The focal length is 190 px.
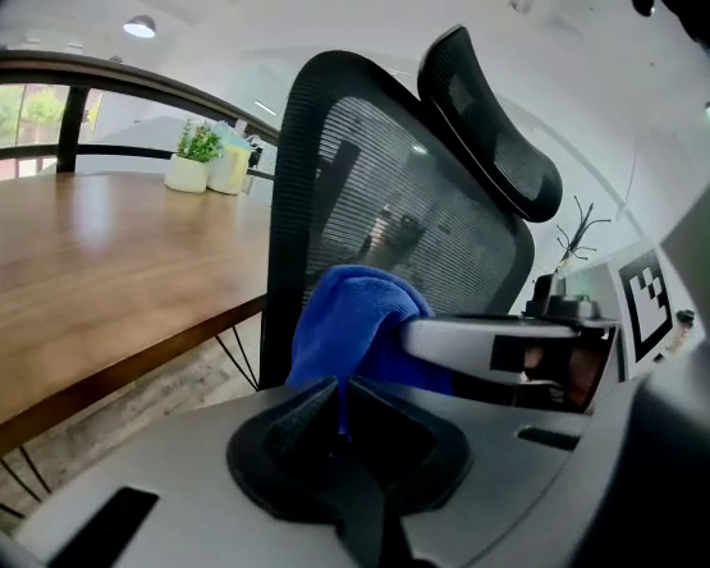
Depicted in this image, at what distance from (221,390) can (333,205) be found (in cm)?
94.8

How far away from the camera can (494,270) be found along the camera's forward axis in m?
0.334

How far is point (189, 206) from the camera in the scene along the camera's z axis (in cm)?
30.0

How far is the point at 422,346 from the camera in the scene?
0.350 feet

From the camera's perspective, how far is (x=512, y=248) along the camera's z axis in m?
0.337

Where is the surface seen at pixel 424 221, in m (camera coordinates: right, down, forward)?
(0.087, -0.078, 0.231)

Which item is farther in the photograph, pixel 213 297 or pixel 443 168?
pixel 443 168

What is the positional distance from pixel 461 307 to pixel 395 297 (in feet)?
0.885

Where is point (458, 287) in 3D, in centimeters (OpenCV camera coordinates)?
(17.2, 0.5, 30.3)

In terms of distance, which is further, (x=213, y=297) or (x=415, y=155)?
(x=415, y=155)

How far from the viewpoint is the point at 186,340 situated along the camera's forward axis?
12.3 cm

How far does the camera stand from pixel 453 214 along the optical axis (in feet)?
0.816

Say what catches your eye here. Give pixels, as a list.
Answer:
- cloth (349,325)

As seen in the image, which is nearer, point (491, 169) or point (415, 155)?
point (415, 155)

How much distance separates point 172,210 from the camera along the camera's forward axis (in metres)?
0.252

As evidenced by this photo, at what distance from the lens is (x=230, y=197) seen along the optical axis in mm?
466

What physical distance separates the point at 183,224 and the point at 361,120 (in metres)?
0.299

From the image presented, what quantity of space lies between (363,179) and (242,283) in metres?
0.174
